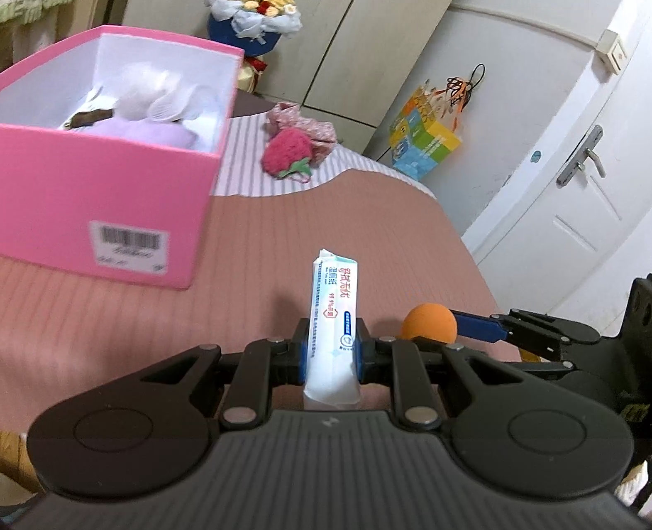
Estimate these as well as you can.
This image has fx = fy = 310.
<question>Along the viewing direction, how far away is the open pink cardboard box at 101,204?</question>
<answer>12.9 cm</answer>
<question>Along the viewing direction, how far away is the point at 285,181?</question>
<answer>34.8 cm</answer>
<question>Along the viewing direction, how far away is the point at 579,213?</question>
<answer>76.6 cm</answer>
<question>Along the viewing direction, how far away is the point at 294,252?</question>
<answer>27.7 cm</answer>
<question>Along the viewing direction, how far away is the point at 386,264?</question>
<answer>32.7 cm</answer>
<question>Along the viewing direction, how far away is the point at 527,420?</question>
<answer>5.1 cm</answer>
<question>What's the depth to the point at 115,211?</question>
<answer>13.5 cm</answer>
